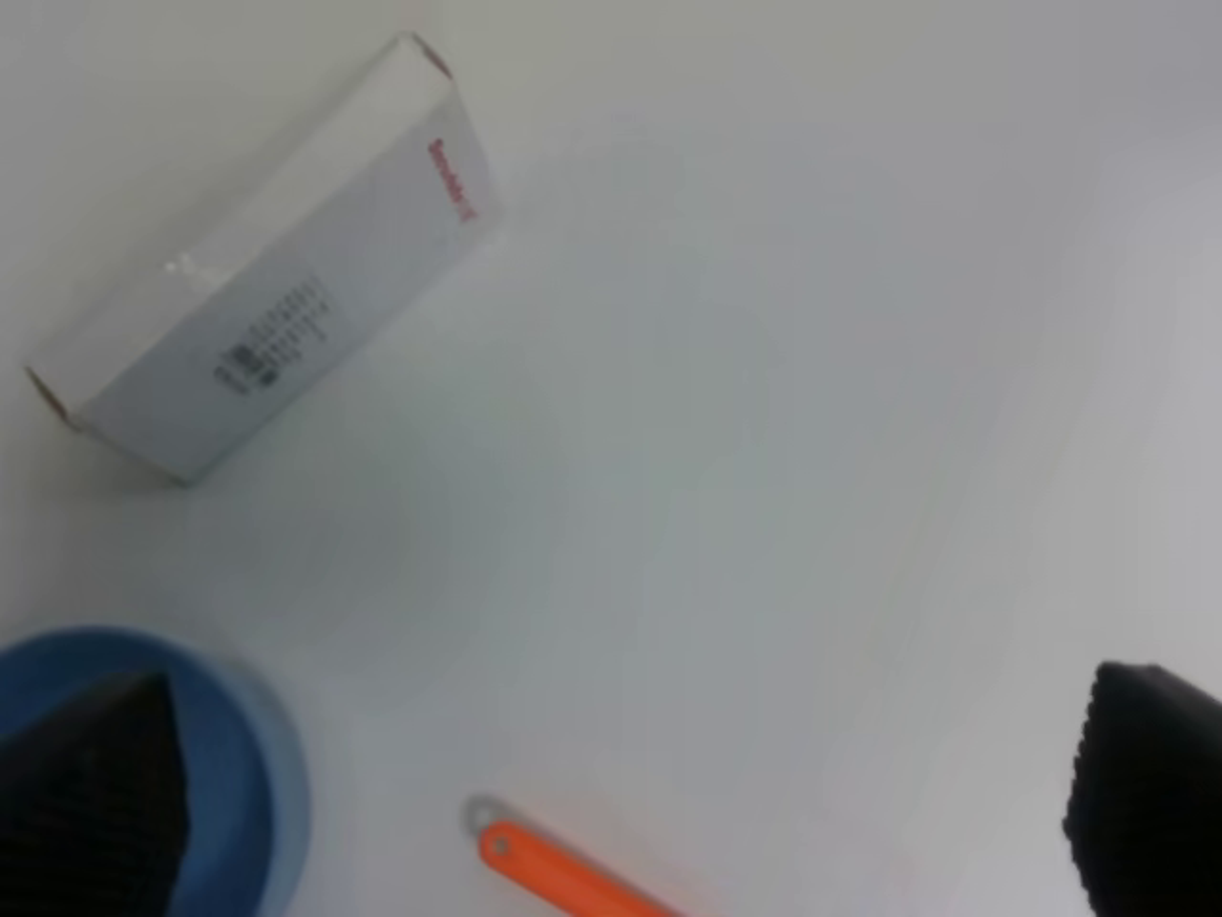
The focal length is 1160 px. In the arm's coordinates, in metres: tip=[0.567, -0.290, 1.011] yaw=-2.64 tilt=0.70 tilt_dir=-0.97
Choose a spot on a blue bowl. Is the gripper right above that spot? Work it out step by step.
Blue bowl: at (249, 793)
Spot straight below the gripper: (664, 796)
Error right in the image ≈ -0.131 m
Error up in the image ≈ 0.003 m
Image right, in the arm's axes = (cos(yaw), sin(yaw)) = (cos(-2.64), sin(-2.64)) = (-0.877, -0.481)
Image up, in the arm's axes = (-sin(yaw), cos(yaw)) = (0.481, -0.877)
Move = error right × image right + error up × image up = -0.131 × (-0.877, -0.481) + 0.003 × (0.481, -0.877) = (0.116, 0.060) m
Goal = tip + move = (0.567, -0.290) + (0.116, 0.060) = (0.683, -0.230) m
Distance to move = √(0.116² + 0.060²) = 0.131 m
Lined up (within 0.02 m)? 0.131 ≥ 0.02, so no
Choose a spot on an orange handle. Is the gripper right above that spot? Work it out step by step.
Orange handle: at (520, 854)
Spot straight below the gripper: (664, 796)
Error right in the image ≈ -0.043 m
Error up in the image ≈ -0.016 m
Image right, in the arm's axes = (cos(yaw), sin(yaw)) = (cos(-2.64), sin(-2.64)) = (-0.877, -0.481)
Image up, in the arm's axes = (-sin(yaw), cos(yaw)) = (0.481, -0.877)
Move = error right × image right + error up × image up = -0.043 × (-0.877, -0.481) + (-0.016) × (0.481, -0.877) = (0.030, 0.035) m
Goal = tip + move = (0.567, -0.290) + (0.030, 0.035) = (0.597, -0.255) m
Distance to move = √(0.030² + 0.035²) = 0.046 m
Lined up (within 0.02 m)? 0.046 ≥ 0.02, so no
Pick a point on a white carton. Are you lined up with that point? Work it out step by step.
White carton: at (172, 371)
Spot straight below the gripper: (664, 796)
Error right in the image ≈ -0.141 m
Error up in the image ≈ 0.121 m
Image right, in the arm's axes = (cos(yaw), sin(yaw)) = (cos(-2.64), sin(-2.64)) = (-0.877, -0.481)
Image up, in the arm's axes = (-sin(yaw), cos(yaw)) = (0.481, -0.877)
Move = error right × image right + error up × image up = -0.141 × (-0.877, -0.481) + 0.121 × (0.481, -0.877) = (0.182, -0.038) m
Goal = tip + move = (0.567, -0.290) + (0.182, -0.038) = (0.749, -0.328) m
Distance to move = √(0.182² + (-0.038)²) = 0.186 m
Lined up (within 0.02 m)? 0.186 ≥ 0.02, so no
